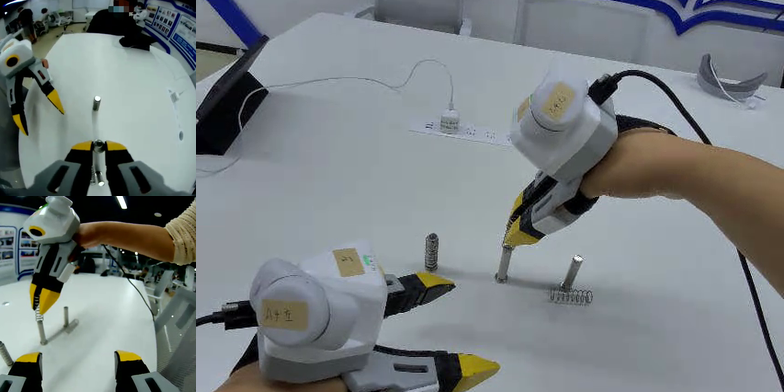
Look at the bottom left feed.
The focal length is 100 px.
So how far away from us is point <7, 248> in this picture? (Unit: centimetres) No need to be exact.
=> The camera is 134 centimetres from point <7, 248>.
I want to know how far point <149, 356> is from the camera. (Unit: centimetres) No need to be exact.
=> About 18 centimetres from the camera.
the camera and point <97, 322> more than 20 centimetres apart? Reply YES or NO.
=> YES
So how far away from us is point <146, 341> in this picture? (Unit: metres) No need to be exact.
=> 0.23 metres from the camera.
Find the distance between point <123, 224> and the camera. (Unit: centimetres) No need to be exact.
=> The depth is 18 centimetres.
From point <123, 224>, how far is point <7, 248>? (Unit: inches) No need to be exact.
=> Roughly 89 inches.
